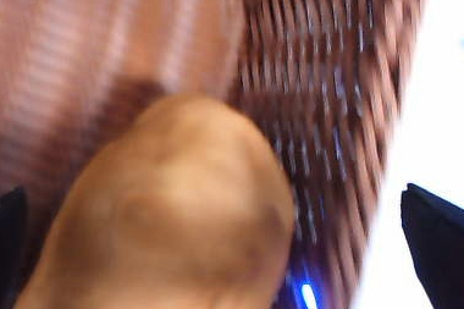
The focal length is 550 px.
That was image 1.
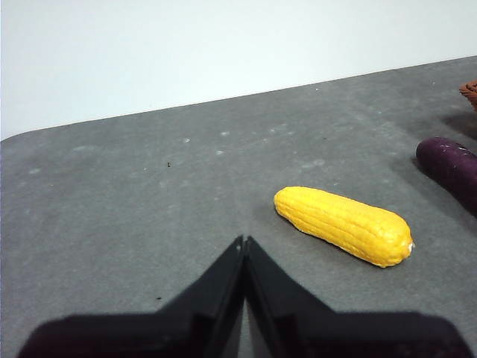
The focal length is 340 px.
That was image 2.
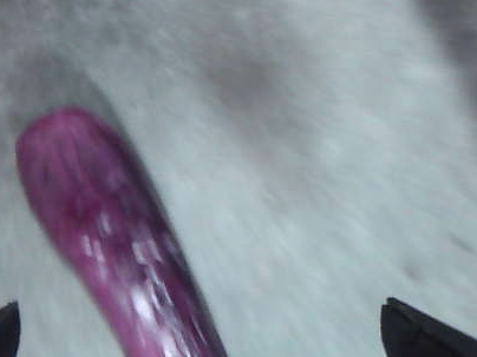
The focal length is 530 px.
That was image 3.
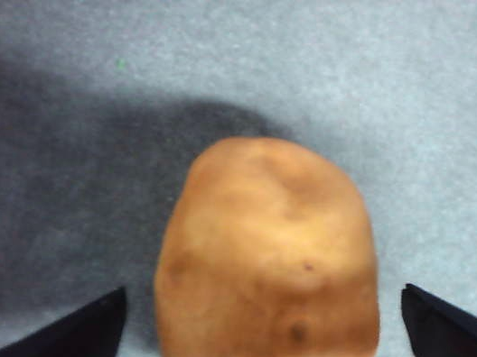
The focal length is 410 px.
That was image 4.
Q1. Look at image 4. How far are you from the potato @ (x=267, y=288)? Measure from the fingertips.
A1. 4.2 cm.

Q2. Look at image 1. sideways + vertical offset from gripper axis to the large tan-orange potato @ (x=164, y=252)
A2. 1.3 cm left / 1.6 cm down.

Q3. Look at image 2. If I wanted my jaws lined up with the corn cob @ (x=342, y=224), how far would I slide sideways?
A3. 8.3 cm right.

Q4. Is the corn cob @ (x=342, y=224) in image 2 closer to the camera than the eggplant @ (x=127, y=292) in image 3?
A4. No.

